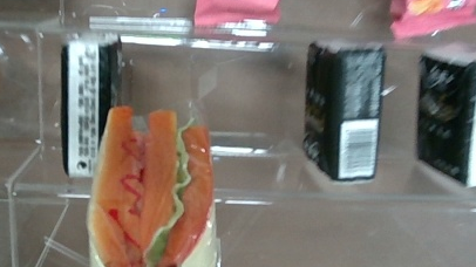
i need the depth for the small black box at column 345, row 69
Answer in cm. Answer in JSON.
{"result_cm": 23.1}
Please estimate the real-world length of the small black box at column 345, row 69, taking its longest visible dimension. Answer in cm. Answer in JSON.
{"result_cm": 7.5}
